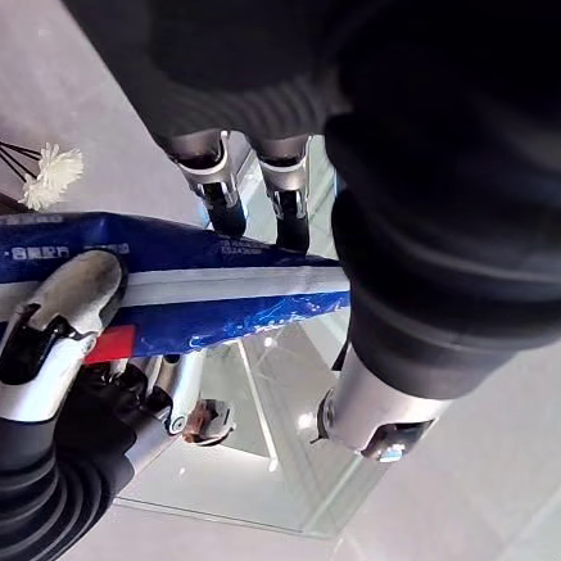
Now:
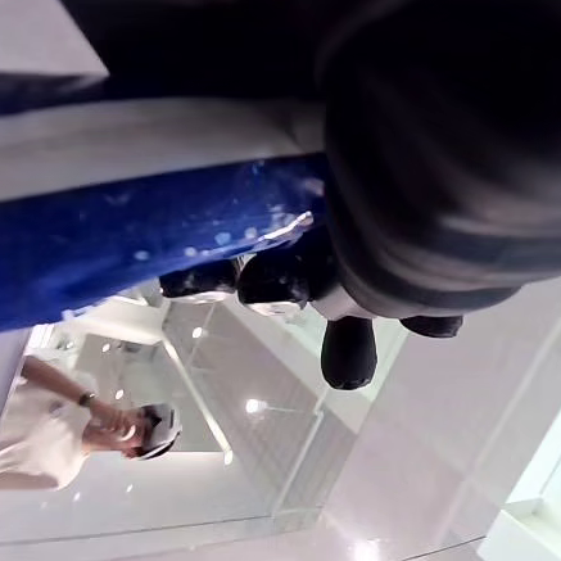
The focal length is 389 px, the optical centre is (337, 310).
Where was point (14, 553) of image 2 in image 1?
hidden
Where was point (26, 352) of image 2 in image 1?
hidden
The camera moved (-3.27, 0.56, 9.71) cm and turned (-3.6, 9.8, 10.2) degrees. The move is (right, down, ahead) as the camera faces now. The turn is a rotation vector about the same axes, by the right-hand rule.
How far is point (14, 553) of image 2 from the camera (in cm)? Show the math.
Same point in image 1: hidden, so can't triangulate
Estimated depth ~ 50.2 cm
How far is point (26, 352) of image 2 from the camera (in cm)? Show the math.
Same point in image 1: hidden, so can't triangulate
Estimated depth ~ 41.8 cm
